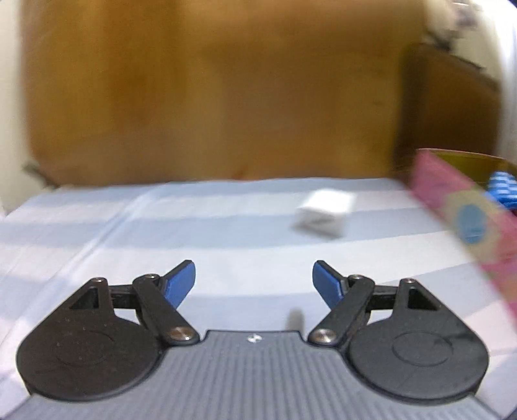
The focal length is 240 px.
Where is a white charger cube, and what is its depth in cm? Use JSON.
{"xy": [325, 210], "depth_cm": 23.2}
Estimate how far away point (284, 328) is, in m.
0.149
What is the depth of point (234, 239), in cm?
24.0
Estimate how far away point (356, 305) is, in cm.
7.4
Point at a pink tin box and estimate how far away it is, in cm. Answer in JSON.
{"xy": [449, 181], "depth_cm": 21.5}
